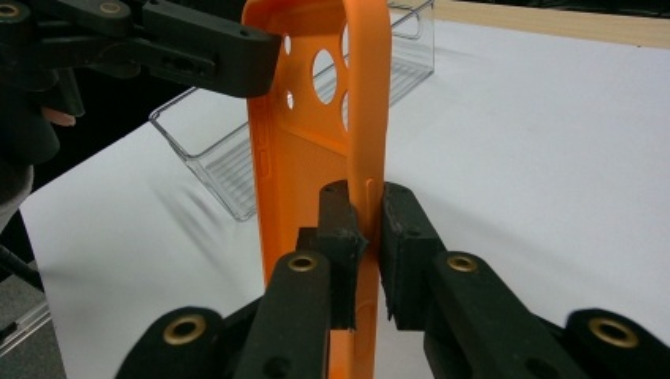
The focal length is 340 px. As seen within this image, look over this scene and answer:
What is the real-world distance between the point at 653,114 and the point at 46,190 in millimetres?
573

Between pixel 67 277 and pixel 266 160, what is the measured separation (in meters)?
0.238

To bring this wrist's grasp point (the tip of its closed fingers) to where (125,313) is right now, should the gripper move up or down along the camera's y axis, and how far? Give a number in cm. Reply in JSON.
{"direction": "down", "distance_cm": 8.1}

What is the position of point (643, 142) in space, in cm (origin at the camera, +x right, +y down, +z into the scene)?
(21.7, -3.3, 23.8)

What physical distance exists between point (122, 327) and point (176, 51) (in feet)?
0.656

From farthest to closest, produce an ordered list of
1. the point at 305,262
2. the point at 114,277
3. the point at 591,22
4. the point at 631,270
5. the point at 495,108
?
1. the point at 591,22
2. the point at 495,108
3. the point at 114,277
4. the point at 631,270
5. the point at 305,262

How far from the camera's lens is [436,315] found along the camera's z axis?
71 millimetres

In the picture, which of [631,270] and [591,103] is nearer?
[631,270]

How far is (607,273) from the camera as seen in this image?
18.8 cm

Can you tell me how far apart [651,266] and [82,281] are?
38.7cm

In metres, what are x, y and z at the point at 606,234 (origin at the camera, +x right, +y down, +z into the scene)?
(0.162, 0.027, 0.202)

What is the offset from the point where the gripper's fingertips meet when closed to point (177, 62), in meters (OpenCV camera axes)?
(-0.074, -0.061, 0.029)

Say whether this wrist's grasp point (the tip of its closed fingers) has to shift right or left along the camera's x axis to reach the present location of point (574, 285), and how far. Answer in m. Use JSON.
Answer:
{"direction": "right", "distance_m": 0.124}

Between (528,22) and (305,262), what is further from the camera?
(528,22)

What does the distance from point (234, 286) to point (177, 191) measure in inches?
5.18

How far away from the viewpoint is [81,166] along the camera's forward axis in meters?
0.395

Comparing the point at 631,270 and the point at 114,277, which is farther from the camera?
the point at 114,277

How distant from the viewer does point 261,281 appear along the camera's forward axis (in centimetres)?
23.6

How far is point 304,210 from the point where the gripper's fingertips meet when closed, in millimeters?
47

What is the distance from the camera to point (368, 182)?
8.9 cm

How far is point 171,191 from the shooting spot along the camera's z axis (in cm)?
32.4

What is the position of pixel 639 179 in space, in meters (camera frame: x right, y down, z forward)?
(0.198, -0.007, 0.221)

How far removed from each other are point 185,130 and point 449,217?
30.6cm

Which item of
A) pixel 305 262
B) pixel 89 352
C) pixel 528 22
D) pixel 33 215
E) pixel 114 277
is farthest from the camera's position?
pixel 528 22

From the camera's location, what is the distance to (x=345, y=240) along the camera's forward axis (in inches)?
2.96

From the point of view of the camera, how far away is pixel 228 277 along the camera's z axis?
0.245 metres

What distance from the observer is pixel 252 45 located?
134 mm
